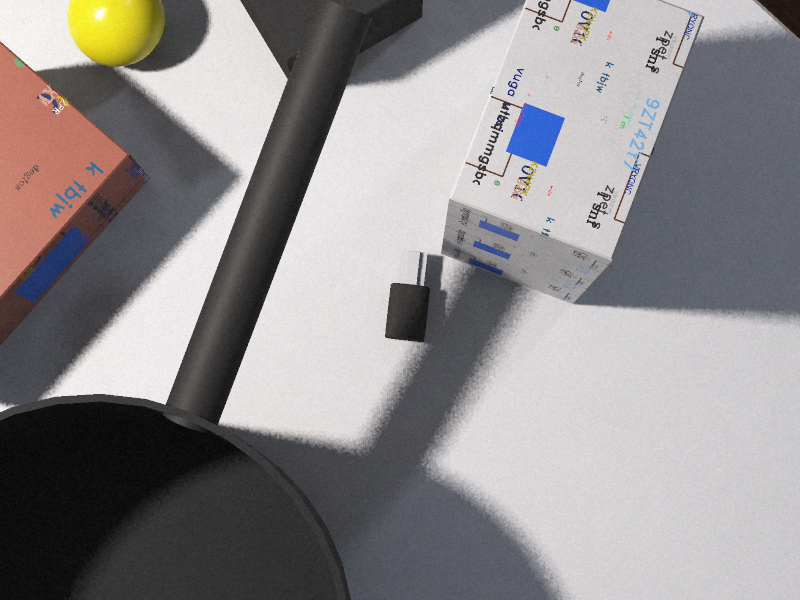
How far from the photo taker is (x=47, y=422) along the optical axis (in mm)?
808

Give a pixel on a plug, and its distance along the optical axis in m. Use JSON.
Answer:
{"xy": [408, 299], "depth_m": 0.856}

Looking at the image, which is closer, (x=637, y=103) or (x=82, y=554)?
(x=637, y=103)

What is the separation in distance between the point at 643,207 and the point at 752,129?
0.199ft

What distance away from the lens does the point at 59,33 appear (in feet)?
2.888

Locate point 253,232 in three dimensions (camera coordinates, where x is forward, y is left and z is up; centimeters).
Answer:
(74.2, 5.6, 2.6)

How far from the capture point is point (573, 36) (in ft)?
2.318

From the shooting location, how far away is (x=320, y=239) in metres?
0.871

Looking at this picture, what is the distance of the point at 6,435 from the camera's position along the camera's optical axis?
2.610 feet

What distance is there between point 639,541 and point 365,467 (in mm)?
125

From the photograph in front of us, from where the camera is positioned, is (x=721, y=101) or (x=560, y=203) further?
(x=721, y=101)

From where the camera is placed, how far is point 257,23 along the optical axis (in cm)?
85.6

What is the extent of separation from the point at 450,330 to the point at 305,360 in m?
0.066

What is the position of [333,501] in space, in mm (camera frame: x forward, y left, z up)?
(860, 29, -89)

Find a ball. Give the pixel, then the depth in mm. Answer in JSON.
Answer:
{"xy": [116, 29], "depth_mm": 839}

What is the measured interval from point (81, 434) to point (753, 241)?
0.311 m

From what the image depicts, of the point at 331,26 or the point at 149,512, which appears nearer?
the point at 331,26

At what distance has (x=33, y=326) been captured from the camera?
86.8 centimetres

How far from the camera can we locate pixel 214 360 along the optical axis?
29.41 inches
